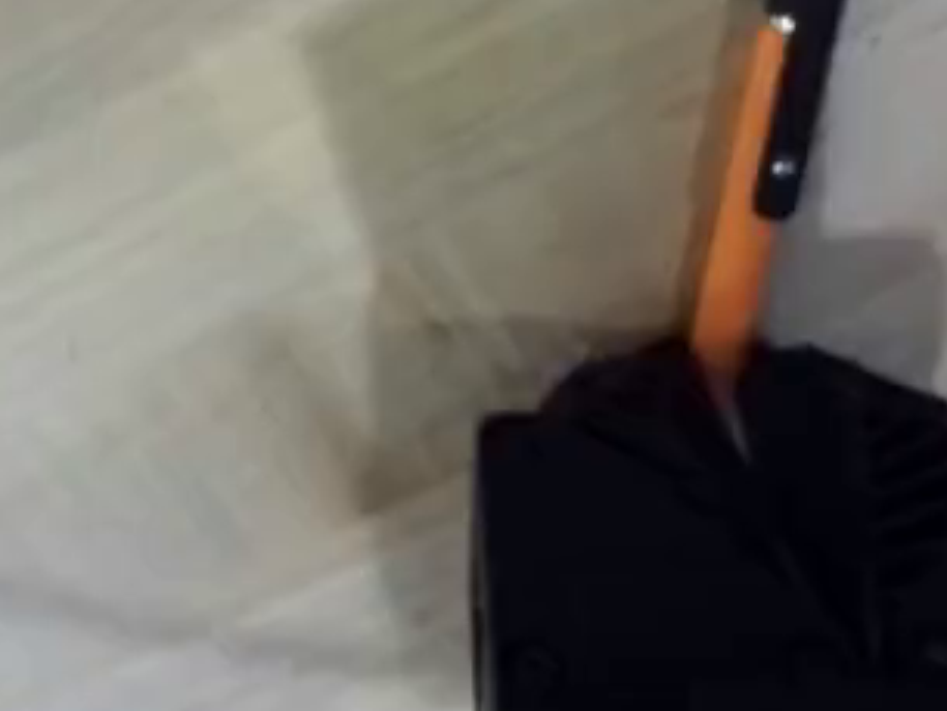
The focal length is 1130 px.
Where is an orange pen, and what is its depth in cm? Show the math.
Position in the image: (774, 128)
Endpoints: (740, 87), (818, 106)
Size in the image = √((818 - 740)² + (106 - 87)²) = 80 px
True size ≈ 1.4 cm
Depth = focal length · true size / size in the image = 1130 · 1.4 / 80 = 19.8 cm
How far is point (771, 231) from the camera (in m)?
0.194
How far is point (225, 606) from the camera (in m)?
0.220
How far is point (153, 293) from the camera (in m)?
0.197
